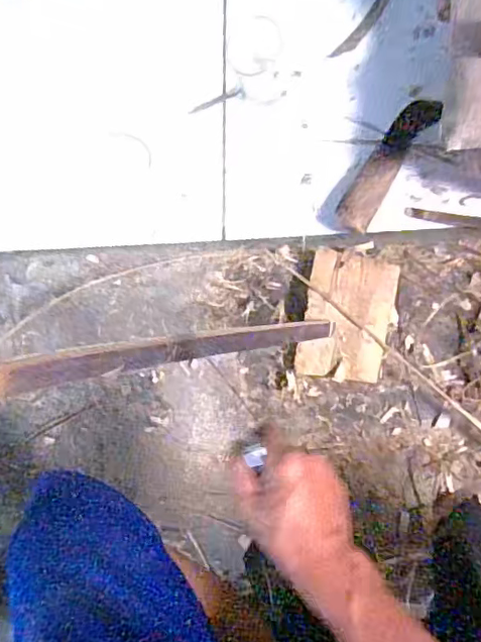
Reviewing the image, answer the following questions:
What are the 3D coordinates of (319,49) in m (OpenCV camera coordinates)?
(0.105, -0.355, 0.775)

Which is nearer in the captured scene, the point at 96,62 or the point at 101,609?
the point at 101,609

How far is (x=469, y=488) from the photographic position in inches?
28.28

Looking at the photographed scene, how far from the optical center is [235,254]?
818mm

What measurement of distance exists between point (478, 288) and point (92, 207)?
55.4cm

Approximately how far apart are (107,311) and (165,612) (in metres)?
0.495

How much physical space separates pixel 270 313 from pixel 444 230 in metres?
0.254

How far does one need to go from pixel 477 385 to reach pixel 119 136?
605 millimetres

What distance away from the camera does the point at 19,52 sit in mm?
894

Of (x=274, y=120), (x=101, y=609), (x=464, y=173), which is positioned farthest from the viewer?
(x=274, y=120)

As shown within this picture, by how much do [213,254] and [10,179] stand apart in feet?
1.074

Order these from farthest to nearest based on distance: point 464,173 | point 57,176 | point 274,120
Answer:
point 57,176, point 274,120, point 464,173

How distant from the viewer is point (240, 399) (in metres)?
0.821

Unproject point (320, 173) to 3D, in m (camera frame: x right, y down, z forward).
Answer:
(0.105, -0.191, 0.755)

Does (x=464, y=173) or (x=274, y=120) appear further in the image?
(x=274, y=120)

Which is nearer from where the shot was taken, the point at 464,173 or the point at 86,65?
the point at 464,173

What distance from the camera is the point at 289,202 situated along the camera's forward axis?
76.7cm

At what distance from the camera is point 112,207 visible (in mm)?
845

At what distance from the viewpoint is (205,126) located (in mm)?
806

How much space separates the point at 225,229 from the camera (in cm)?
79.0

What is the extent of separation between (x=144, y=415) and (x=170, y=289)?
0.198m

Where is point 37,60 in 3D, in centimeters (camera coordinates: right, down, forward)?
(-30.1, -38.6, 88.6)

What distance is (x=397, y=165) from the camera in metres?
0.719
